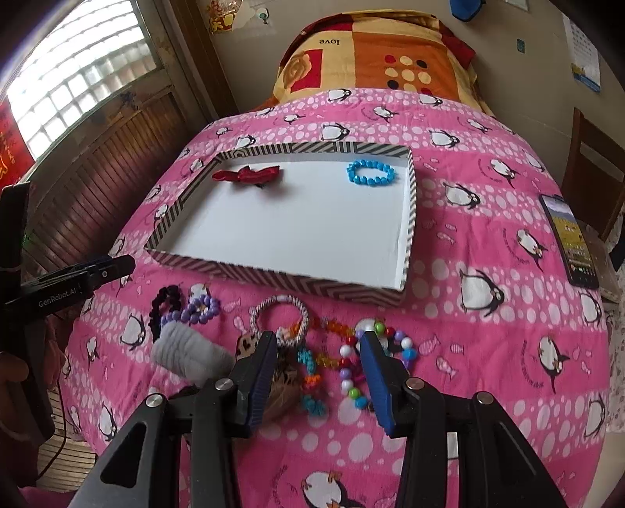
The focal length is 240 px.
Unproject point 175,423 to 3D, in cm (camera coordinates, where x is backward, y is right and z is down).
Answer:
(-6.1, -4.8, 5.0)

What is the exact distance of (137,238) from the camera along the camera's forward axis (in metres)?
0.349

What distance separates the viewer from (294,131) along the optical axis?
0.403 meters

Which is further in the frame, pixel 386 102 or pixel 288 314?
pixel 386 102

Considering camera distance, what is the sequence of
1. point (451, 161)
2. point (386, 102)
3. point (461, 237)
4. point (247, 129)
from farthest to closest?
point (247, 129) > point (386, 102) > point (451, 161) > point (461, 237)

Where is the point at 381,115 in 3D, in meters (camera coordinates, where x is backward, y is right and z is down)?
(-0.372, 0.128, -0.310)

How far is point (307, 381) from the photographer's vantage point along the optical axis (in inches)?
7.01

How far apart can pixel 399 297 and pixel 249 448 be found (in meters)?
0.179

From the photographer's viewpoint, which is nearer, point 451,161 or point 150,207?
point 451,161

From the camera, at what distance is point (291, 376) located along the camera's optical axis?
0.562ft

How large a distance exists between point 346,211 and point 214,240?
17.4 centimetres

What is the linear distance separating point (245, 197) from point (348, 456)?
342 millimetres

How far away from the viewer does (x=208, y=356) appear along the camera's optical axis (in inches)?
6.94

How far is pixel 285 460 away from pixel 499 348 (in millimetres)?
208

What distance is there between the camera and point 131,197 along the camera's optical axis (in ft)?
1.660

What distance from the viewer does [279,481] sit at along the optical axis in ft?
0.467

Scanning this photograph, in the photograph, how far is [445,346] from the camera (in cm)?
17.9

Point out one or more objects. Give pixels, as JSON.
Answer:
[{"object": "fuzzy white band", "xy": [188, 352]}, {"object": "dark phone", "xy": [570, 238]}, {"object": "twisted white rope ring", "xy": [279, 313]}]
